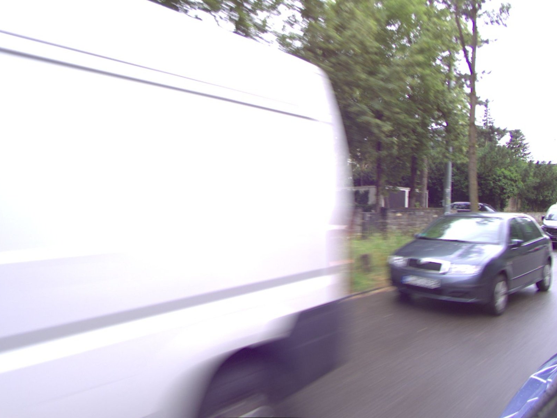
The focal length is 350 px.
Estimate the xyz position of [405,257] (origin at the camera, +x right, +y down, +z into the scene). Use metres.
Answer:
(2.09, 0.77, 5.82)

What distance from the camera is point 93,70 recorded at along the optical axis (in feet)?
4.43

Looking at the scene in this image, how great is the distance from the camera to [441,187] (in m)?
27.5

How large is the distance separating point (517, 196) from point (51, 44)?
1367 inches

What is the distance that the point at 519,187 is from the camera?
2904 centimetres

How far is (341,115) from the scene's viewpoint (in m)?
2.38

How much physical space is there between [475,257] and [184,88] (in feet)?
16.1

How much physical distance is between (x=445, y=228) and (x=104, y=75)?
286 inches

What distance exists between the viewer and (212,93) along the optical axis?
1.55m

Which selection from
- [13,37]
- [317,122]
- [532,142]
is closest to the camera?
[13,37]

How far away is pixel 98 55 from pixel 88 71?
0.15 meters

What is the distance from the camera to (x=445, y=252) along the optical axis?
5324 millimetres

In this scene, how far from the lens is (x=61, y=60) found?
4.19ft

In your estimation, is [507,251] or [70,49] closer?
[70,49]

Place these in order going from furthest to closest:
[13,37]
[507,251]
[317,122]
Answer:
[507,251]
[317,122]
[13,37]

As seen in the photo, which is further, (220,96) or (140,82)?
(220,96)

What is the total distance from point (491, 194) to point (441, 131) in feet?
44.7

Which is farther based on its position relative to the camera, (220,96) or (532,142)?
(532,142)

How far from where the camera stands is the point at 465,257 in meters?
5.05

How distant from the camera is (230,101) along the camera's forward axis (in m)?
1.60

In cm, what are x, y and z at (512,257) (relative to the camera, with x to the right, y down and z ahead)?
(359, 71, 549)

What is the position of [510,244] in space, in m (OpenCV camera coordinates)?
(3.50, 0.52, 5.40)

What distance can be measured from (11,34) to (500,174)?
2914 cm
